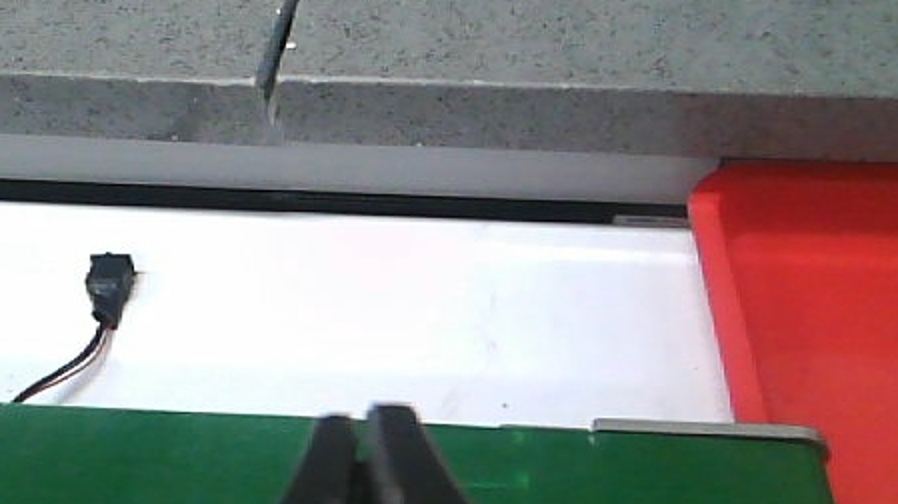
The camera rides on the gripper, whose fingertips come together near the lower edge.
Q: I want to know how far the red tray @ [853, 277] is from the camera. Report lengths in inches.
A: 19
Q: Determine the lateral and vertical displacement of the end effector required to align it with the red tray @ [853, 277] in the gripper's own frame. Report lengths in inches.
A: right: 9 and down: 5
